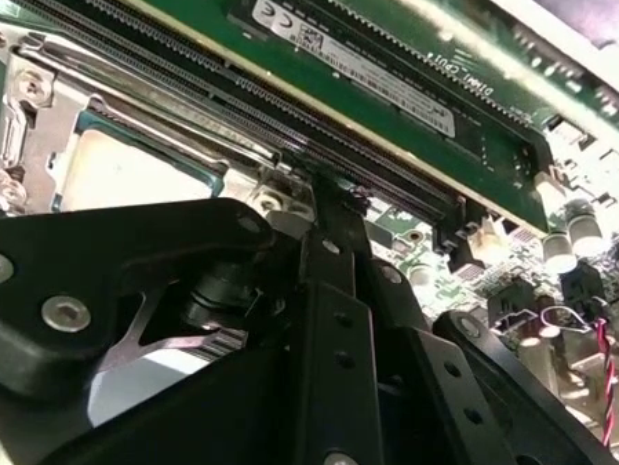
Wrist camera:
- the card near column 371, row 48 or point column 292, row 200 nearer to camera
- the card near column 371, row 48
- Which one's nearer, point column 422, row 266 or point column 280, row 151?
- point column 280, row 151
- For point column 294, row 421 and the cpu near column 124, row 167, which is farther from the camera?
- the cpu near column 124, row 167
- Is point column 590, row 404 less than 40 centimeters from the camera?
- yes
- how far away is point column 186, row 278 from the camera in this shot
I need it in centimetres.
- roughly 10.2 centimeters
